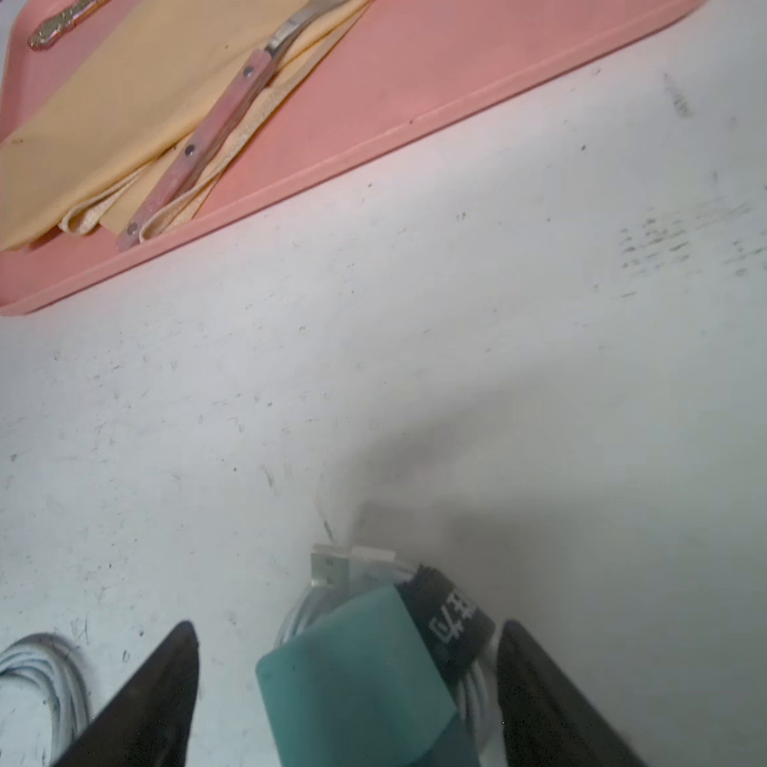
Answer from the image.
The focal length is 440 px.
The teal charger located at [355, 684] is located 1.5 centimetres from the end effector's fingertips.
